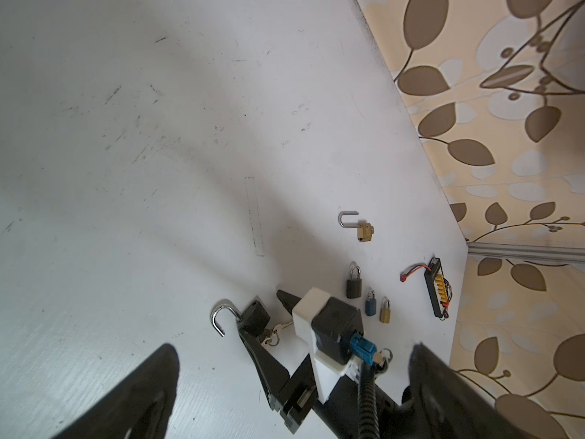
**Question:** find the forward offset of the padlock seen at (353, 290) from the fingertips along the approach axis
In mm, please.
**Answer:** About 250 mm

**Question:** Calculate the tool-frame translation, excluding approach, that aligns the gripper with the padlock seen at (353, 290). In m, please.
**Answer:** Right: 0.099 m and down: 0.192 m

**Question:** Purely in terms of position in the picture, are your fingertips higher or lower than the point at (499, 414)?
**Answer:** Higher

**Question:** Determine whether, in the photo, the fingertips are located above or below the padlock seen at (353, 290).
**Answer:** Below

